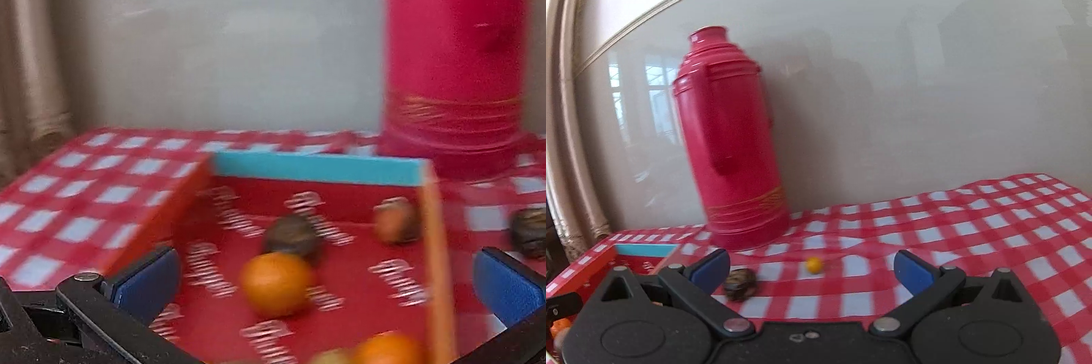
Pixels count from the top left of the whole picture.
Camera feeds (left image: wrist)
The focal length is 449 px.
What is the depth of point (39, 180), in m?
0.421
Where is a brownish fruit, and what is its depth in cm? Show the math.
Location: (396, 221)
Opposite edges: (396, 197), (396, 244)
Apparent size = 244 - 197 = 47 px
Physical size ≈ 3.4 cm
Depth = focal length * physical size / apparent size = 449 * 3.4 / 47 = 32.5 cm
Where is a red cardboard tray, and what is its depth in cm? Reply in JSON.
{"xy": [434, 244], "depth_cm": 22.8}
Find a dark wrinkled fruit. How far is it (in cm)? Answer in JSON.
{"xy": [536, 232], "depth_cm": 29.1}
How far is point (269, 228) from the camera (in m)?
0.299
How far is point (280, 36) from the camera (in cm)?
54.2
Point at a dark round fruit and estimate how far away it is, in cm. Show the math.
Location: (294, 235)
Opposite edges: (266, 230), (322, 242)
Apparent size = sqrt((322 - 266)^2 + (242 - 230)^2) = 57 px
Physical size ≈ 3.9 cm
Depth = focal length * physical size / apparent size = 449 * 3.9 / 57 = 30.7 cm
